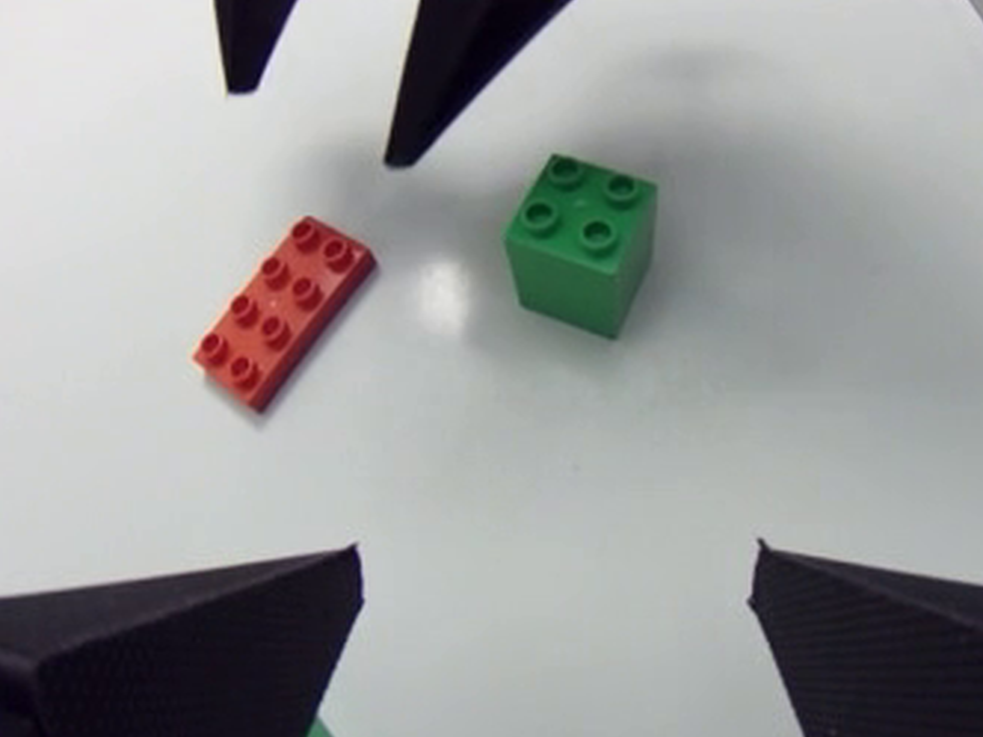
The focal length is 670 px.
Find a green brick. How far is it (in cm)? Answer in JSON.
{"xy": [578, 235], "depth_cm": 16.6}
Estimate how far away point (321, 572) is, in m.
0.094
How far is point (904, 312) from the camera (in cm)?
19.4
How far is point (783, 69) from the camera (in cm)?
23.6
